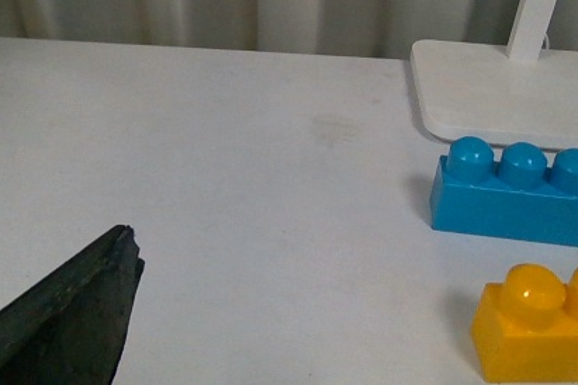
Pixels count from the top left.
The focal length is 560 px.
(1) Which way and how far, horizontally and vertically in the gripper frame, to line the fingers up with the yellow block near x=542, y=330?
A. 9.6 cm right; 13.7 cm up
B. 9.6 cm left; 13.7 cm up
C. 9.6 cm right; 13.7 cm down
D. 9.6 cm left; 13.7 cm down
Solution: C.
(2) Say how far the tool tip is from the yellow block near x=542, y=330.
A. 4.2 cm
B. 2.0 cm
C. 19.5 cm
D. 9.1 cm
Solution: C.
